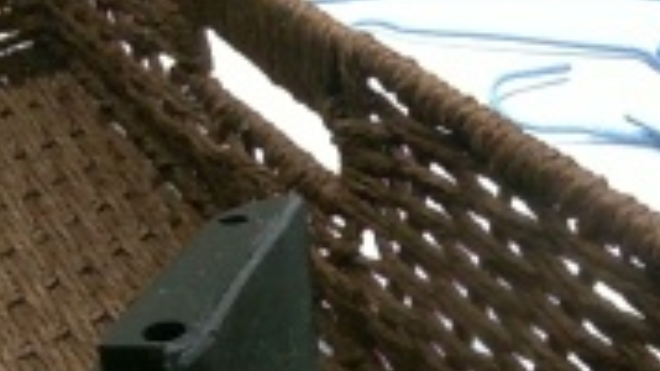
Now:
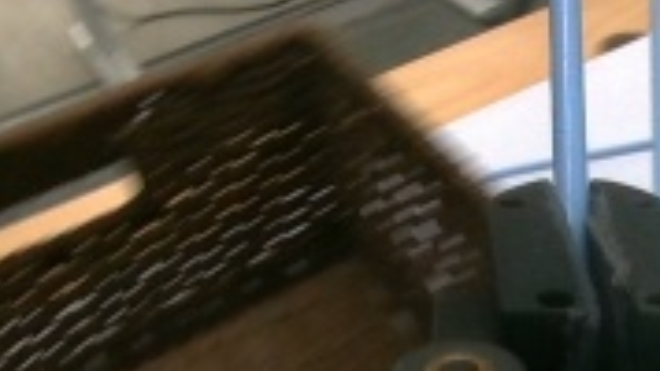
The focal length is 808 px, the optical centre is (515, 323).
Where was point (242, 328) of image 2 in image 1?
out of view
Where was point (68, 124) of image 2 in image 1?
out of view
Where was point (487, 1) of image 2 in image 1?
out of view
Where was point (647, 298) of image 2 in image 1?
on the gripper
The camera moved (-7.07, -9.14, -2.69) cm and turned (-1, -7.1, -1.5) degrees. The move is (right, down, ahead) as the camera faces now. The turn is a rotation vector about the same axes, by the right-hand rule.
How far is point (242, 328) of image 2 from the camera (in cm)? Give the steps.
In image 1: out of view, so can't triangulate
Depth ≈ 37.5 cm
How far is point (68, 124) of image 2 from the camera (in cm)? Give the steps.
In image 1: out of view, so can't triangulate
Depth ≈ 29.1 cm
